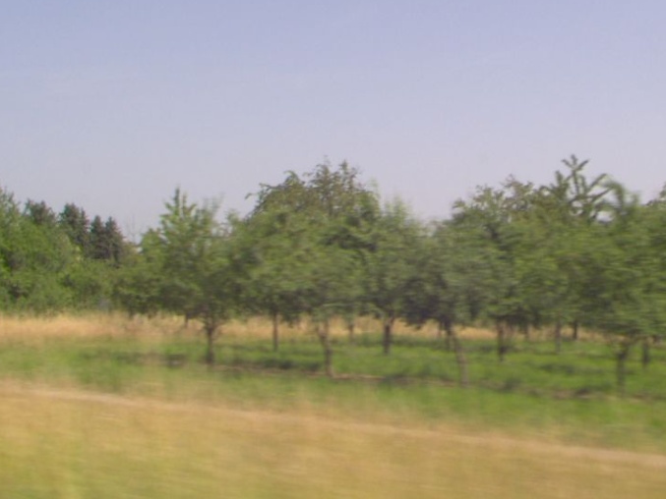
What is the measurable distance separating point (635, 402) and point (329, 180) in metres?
44.2

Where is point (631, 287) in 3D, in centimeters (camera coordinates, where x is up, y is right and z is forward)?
(-99, 815, 2575)

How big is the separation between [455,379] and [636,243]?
6.07 m

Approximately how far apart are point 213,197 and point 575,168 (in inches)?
919

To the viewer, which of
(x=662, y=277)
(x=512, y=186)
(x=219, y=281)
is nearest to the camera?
(x=662, y=277)

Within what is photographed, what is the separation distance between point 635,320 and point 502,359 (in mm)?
8574

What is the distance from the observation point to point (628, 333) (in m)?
21.6

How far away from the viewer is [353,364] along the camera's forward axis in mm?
27461

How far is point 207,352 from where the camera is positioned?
2960 centimetres

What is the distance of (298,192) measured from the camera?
210 ft

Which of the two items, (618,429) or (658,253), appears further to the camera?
(658,253)

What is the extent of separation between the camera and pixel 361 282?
24.0 m

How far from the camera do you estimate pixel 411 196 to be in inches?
1219

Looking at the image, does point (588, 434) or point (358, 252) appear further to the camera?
point (358, 252)

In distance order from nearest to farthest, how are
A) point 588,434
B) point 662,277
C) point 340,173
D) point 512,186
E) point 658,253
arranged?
point 588,434, point 658,253, point 662,277, point 340,173, point 512,186

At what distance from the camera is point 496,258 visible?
28.4 meters

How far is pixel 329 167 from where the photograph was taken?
210ft

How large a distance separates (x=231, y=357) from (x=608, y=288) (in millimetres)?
12004

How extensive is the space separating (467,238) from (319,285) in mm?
3986

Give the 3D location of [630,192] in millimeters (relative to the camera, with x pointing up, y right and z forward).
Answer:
(1571, 8465, 26832)

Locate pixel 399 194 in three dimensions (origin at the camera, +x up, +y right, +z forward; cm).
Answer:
(172, 219, 3089)

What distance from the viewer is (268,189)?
6553 centimetres

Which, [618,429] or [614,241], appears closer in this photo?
[618,429]
